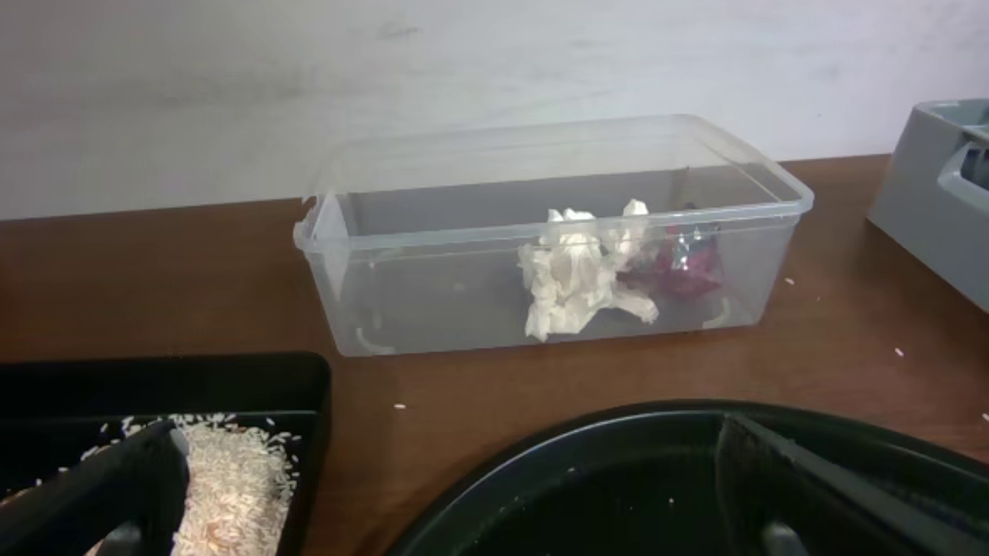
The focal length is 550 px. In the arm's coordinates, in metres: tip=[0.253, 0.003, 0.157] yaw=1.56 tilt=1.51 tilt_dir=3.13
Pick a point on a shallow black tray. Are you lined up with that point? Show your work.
Shallow black tray: at (10, 419)
Spot straight below the gripper: below the picture
Offset right in the picture ≈ -0.285 m
Offset up in the picture ≈ 0.174 m
Picture right, in the arm's axes = (cos(yaw), sin(yaw)) = (cos(1.56), sin(1.56)) = (0.011, 1.000)
Picture up, in the arm's axes = (-sin(yaw), cos(yaw)) = (-1.000, 0.011)
Move = offset right × picture right + offset up × picture up = -0.285 × (0.011, 1.000) + 0.174 × (-1.000, 0.011) = (-0.177, -0.283) m
Goal = tip + move = (0.253, 0.003) + (-0.177, -0.283) = (0.076, -0.280) m
Distance to move = √((-0.177)² + (-0.283)²) = 0.334 m
Lined up (within 0.02 m)? 0.334 ≥ 0.02, so no
